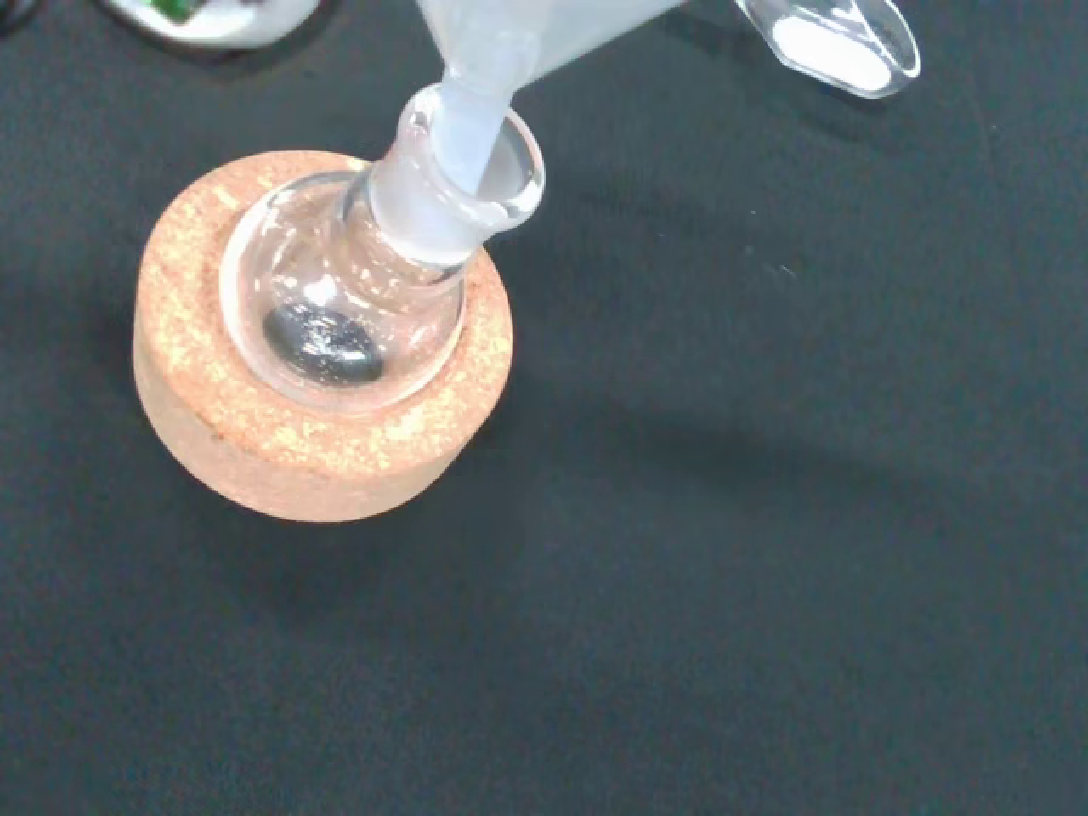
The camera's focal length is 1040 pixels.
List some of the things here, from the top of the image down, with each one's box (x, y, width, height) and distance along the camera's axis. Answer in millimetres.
1. clear glass vial: [736, 0, 185, 99]; 364 mm
2. clear glass vial: [221, 87, 323, 326]; 200 mm

